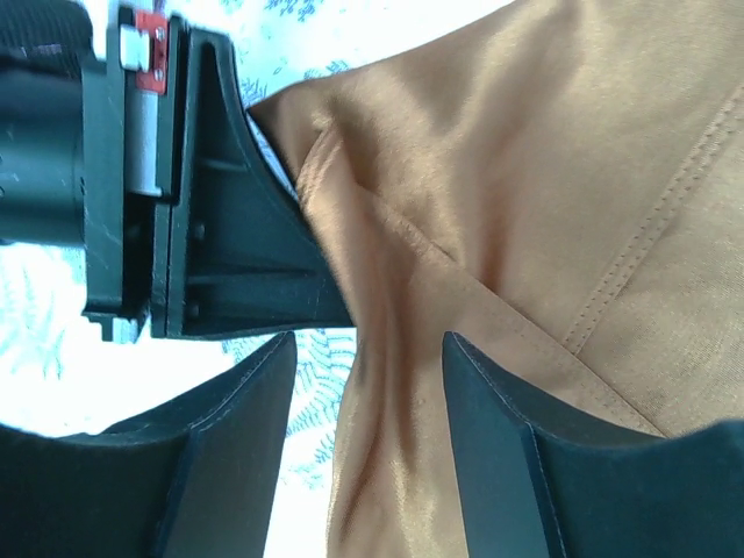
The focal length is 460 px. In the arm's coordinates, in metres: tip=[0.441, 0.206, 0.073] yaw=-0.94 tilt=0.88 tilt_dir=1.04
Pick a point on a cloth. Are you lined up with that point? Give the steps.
Cloth: pixel (520, 183)
Going straight down, the gripper lands at: (419, 320)
Gap right in the image ~ 0.038 m
Gap up in the image ~ 0.056 m
Image right, in the arm's axes = (cos(yaw), sin(yaw)) = (cos(-0.94), sin(-0.94)) = (0.590, -0.808)
Image up, in the arm's axes = (-sin(yaw), cos(yaw)) = (0.808, 0.590)
Move = gap right * image right + gap up * image up = 0.038 * (0.590, -0.808) + 0.056 * (0.808, 0.590) = (0.068, 0.002) m
Target = tip + move = (0.441, 0.206) + (0.068, 0.002) = (0.509, 0.208) m
Length of the move = sqrt(0.068**2 + 0.002**2) = 0.068 m
Lined up (within 0.02 m)? 0.068 >= 0.02, so no
